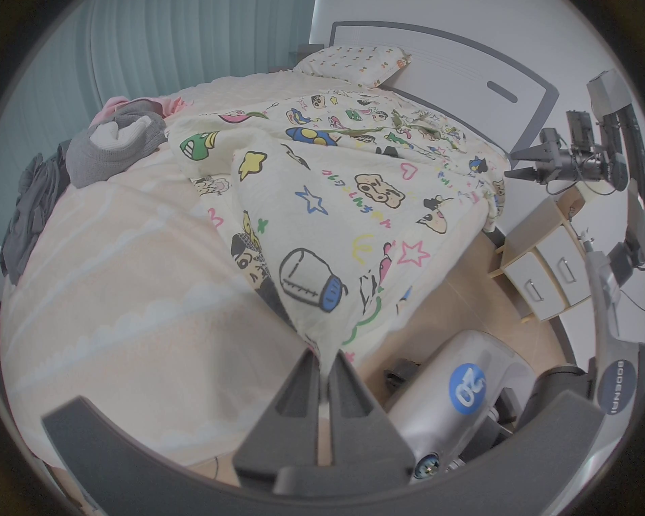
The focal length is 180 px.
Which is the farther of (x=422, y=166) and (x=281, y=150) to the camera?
(x=422, y=166)

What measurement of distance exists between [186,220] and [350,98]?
457mm

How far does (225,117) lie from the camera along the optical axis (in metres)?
0.119

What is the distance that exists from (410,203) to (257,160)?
4.77 inches

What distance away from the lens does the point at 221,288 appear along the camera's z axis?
9.1 centimetres

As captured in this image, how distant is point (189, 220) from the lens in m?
0.109

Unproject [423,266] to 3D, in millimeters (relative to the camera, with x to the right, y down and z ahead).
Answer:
(71, 6, 112)

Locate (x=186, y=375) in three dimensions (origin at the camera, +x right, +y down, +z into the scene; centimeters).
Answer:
(-7.1, 6.1, 6.7)

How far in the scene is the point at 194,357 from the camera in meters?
0.072

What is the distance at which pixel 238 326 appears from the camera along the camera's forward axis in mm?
84

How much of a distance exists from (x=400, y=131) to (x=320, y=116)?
0.471ft

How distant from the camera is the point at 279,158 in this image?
101mm

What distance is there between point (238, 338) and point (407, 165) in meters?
0.217

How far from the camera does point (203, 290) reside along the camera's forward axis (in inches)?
3.50

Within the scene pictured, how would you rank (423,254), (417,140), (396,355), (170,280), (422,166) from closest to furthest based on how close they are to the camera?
(170,280), (423,254), (422,166), (417,140), (396,355)

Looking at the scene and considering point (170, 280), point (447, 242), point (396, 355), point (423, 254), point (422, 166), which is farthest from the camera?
point (396, 355)

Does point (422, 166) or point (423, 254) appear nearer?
point (423, 254)

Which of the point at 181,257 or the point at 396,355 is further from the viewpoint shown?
the point at 396,355

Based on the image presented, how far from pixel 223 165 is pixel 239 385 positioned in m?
0.158

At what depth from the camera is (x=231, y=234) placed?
0.351 ft

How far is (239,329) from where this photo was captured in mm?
83

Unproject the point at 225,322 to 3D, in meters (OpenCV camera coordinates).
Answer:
(-0.052, 0.035, 0.083)
